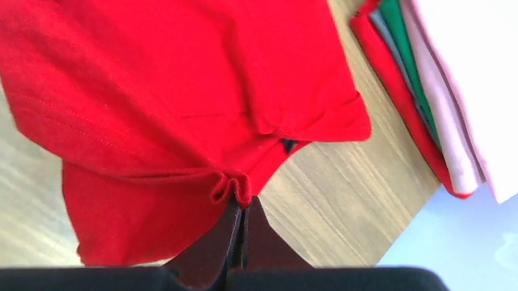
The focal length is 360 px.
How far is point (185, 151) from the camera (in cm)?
23.1
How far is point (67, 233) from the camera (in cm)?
27.5
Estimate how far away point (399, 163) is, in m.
0.417
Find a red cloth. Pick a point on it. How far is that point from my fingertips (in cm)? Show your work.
Where the fingertips would meet: pixel (244, 203), depth ≈ 14.9 cm
Red cloth: pixel (159, 56), depth ≈ 26.9 cm
Forward = object depth - fingertip depth = 26.9 - 14.9 = 12.0 cm
Right of the fingertips ≈ -6.8 cm
Down from the fingertips ≈ -9.3 cm
Straight-line distance = √(forward² + right² + down²) = √(12.0² + (-6.8)² + (-9.3)²) = 16.6 cm
